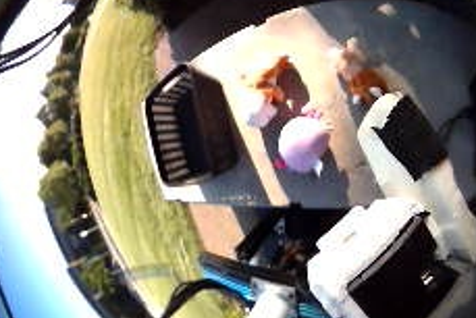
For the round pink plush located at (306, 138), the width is 108mm.
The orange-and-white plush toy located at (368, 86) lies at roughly 239mm from the camera.
